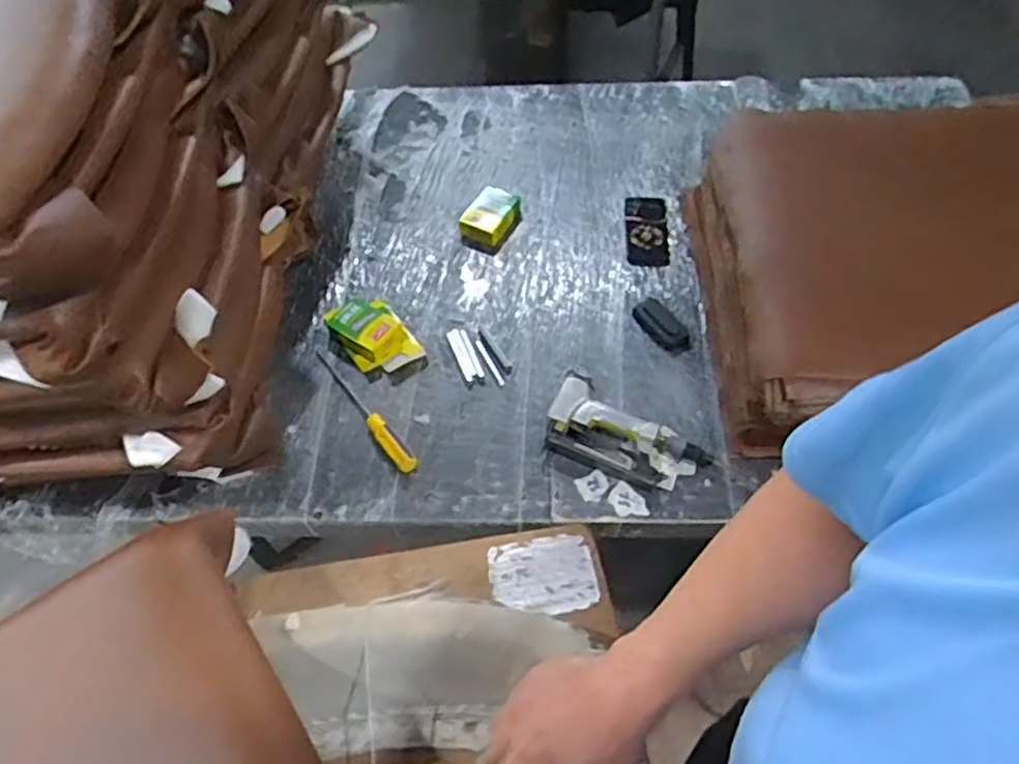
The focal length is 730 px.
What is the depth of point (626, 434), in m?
1.090
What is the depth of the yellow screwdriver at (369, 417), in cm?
116.3
